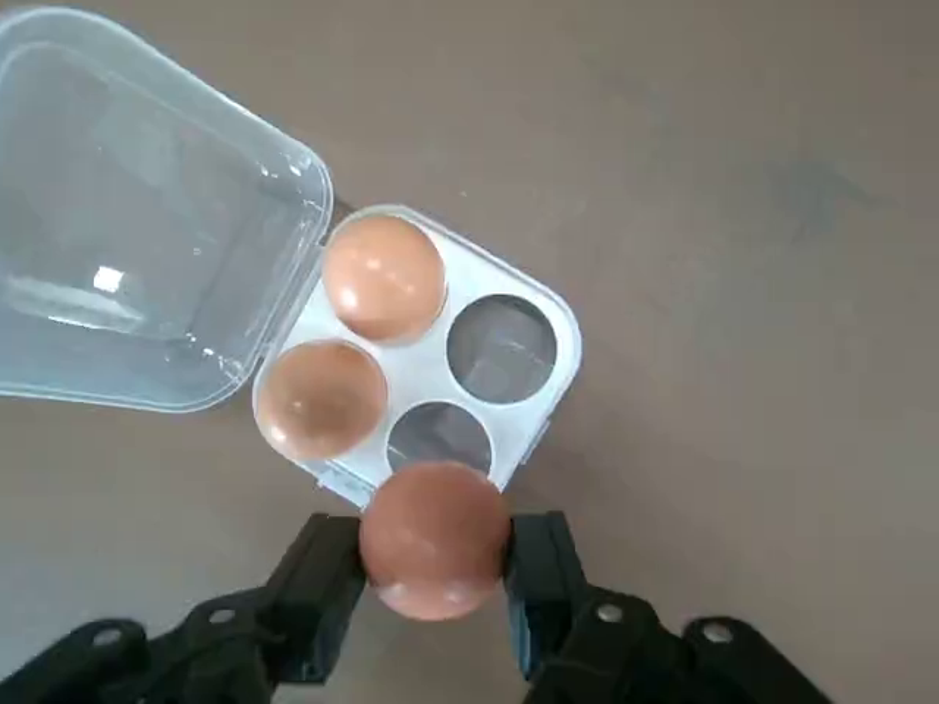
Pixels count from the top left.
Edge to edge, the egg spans 1.3 inches.
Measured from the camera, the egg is 4.7 inches away.
